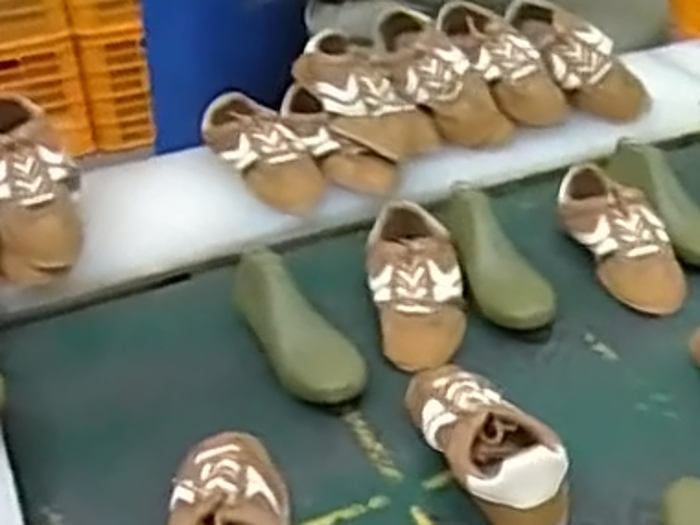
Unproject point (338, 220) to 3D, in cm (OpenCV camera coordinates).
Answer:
(-1.3, -5.1, 130.9)

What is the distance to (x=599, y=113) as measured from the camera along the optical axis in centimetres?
146.0

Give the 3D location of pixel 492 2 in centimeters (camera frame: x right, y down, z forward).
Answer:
(20.7, -37.6, 155.8)

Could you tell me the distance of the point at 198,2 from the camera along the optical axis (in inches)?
69.88

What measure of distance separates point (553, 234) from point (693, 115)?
328 millimetres

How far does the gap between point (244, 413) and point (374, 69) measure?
550 mm

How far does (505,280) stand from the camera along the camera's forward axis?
113.9 cm

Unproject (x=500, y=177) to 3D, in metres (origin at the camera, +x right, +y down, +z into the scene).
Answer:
(0.188, -0.106, 1.345)

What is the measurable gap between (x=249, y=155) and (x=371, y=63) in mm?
207

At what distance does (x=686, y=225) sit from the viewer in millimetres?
1185

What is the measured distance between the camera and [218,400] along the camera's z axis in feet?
3.39

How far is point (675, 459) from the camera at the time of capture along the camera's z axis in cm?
92.1

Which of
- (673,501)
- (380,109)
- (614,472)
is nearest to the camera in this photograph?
(673,501)

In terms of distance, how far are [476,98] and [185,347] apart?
525mm

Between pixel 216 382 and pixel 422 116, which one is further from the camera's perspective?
pixel 422 116

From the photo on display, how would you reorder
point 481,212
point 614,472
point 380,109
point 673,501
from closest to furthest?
point 673,501
point 614,472
point 481,212
point 380,109

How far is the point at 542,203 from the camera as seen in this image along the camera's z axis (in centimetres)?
135.8

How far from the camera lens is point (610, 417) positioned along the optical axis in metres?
0.98

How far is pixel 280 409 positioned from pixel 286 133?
1.429 ft

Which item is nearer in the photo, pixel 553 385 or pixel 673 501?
pixel 673 501

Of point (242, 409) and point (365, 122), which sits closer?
point (242, 409)

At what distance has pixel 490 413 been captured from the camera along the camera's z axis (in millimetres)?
912

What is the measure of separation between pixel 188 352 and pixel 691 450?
0.49 meters
